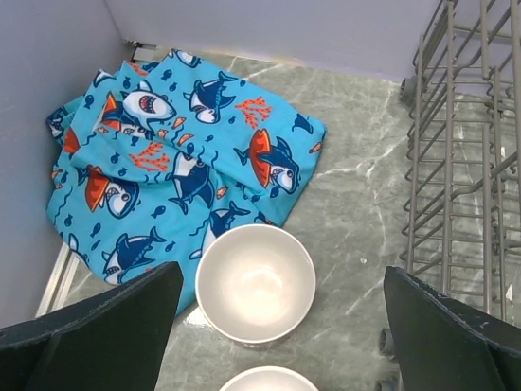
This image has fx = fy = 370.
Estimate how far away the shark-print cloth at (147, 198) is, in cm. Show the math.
True size ≈ 28.9 cm
Opposite edges: (101, 277), (224, 71)
Size in pixels = √((224 − 101)² + (277 − 71)²) = 240 px
Distance = focal length × true size ÷ size in pixels = 370 × 28.9 ÷ 240 = 44.6 cm
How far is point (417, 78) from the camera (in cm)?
50.9
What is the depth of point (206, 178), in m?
0.43
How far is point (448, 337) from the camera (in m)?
0.09
